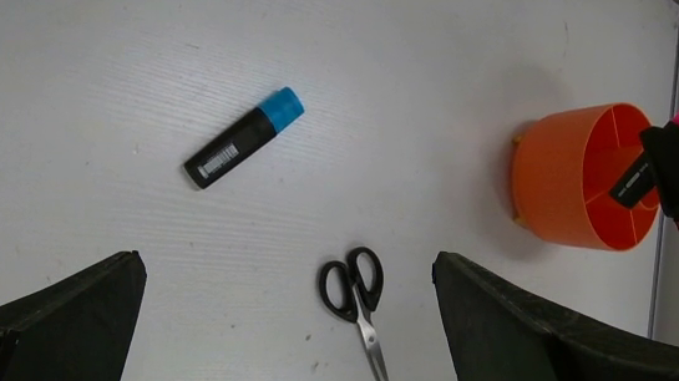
Q: How far in front of the tool tip does the orange tub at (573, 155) sit along the gripper's axis, ignoring sideways offset, in mm?
A: 243
Q: Depth to the scissors, please. Give it in mm.
A: 438
Q: How far forward along the gripper's axis does the blue-capped black marker sit relative to the gripper's fingertips, in mm?
A: 208
Q: Does the orange tub lie on the left-hand or right-hand side of the gripper?
A: right
Q: How far do the fingertips need to slide left or right to match up with the blue-capped black marker, in mm?
A: 25 left
Q: Determine the left-right offset of the scissors from the fingertips. Give it in mm.
A: 54 right
